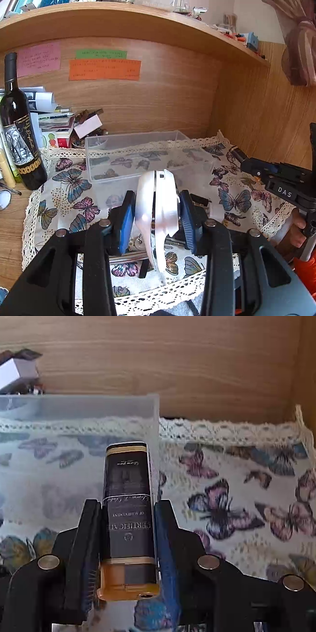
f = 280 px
estimated 3D distance, the dark gold-trimmed lighter @ (128, 504) to point (24, 554) - 168 mm.
deeper of the dark gold-trimmed lighter @ (128, 504) and point (87, 445) - Point (87, 445).
viewer distance to point (266, 342) - 380 mm.
distance point (229, 553) to point (94, 365) - 350 mm.
camera-to-point (131, 467) distance - 133 mm.
point-to-point distance point (87, 445)–point (266, 342) - 315 mm.
